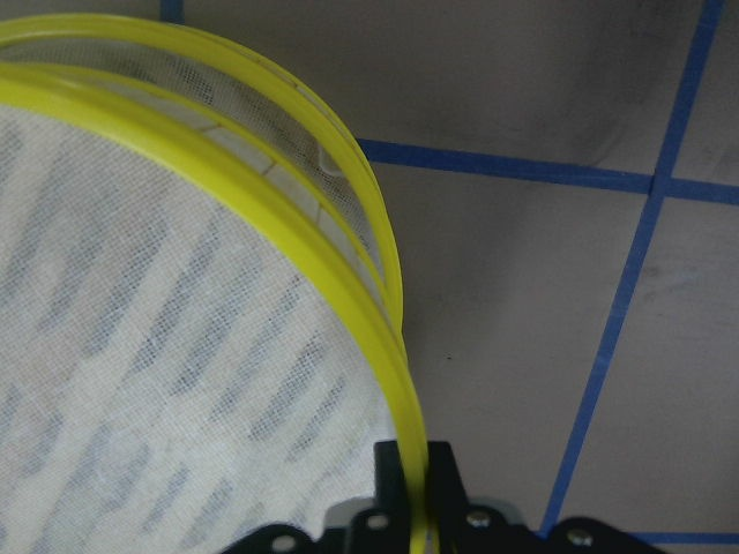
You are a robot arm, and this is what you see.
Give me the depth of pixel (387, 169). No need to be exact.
Around 26 centimetres
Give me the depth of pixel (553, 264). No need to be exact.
Around 29 centimetres
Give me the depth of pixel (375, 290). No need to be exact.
Around 13 centimetres
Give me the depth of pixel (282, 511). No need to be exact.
Around 18 centimetres
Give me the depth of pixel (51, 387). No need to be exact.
Around 16 centimetres
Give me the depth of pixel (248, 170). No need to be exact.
Around 11 centimetres
